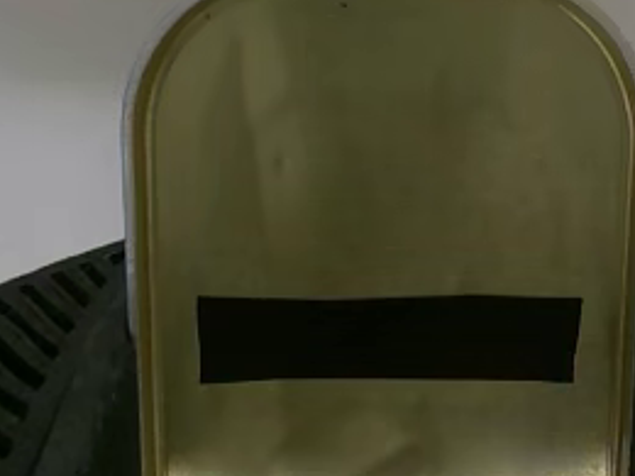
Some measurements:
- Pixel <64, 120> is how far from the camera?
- It's roughly 19.3 cm from the lens.
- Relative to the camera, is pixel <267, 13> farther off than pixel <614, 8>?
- No.
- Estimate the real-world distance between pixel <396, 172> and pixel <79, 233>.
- Roughly 10.9 cm in a straight line.
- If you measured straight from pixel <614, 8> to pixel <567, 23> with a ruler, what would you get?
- My estimate is 9.2 cm.
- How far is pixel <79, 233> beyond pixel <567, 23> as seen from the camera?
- Something like 9.9 cm.
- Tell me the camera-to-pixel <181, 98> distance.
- Roughly 10.2 cm.
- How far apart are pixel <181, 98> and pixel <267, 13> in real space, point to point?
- About 1.2 cm.
